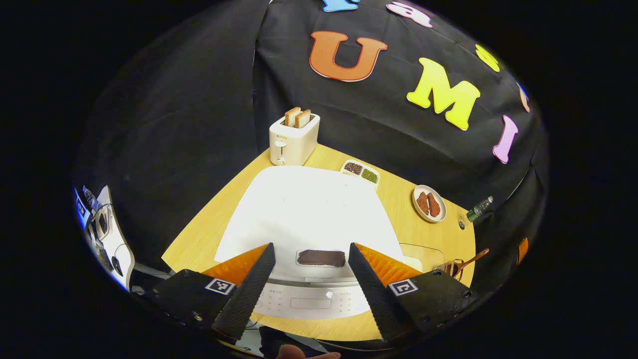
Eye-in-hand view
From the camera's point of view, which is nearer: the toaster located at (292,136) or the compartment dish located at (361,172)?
The toaster.
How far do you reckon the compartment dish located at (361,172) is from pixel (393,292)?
0.550 meters.
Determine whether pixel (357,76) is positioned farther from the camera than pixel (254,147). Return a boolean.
False
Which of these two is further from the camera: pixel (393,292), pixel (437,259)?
Pixel (437,259).
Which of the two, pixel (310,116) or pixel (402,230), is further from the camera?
Pixel (310,116).
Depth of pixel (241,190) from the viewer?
0.437 meters.
